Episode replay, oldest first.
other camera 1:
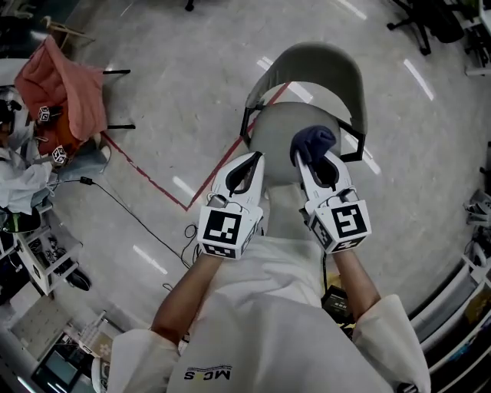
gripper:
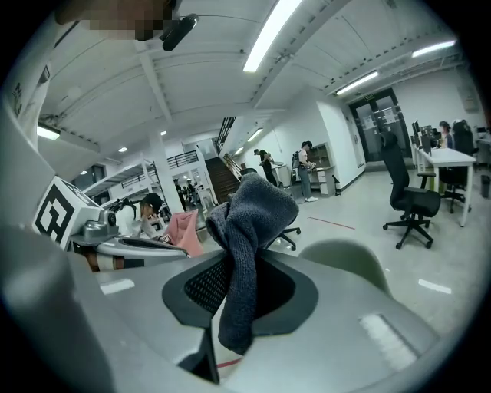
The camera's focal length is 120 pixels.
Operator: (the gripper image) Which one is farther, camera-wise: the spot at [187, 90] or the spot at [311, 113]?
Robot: the spot at [311, 113]
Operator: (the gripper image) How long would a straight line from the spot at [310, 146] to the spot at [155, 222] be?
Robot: 3.78 m
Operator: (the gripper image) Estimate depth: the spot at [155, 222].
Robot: 1.85 m
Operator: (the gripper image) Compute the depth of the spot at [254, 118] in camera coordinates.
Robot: 3.48 m
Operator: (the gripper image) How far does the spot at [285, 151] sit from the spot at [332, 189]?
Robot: 2.06 m
